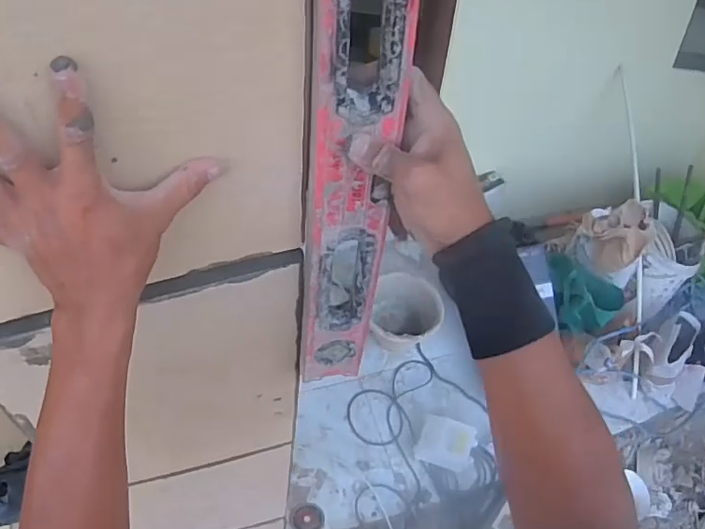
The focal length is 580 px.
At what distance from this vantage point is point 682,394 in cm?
185.0

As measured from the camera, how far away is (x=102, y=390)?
0.330 meters

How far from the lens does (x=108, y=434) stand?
33.2 cm

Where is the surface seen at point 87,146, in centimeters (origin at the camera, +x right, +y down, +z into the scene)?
(-15.0, -7.3, 30.6)

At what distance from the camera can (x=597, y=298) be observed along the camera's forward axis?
5.986 ft

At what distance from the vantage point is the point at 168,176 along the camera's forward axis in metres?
0.367

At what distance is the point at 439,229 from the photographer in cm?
39.2

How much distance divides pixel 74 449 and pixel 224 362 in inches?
11.02

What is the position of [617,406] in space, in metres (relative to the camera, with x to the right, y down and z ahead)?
(0.955, 0.454, 1.840)

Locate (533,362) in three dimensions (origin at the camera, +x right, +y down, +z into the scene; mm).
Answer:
(128, 64, 384)

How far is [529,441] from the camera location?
376 millimetres

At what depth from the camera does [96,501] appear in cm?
31.8

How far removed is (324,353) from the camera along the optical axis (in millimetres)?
593
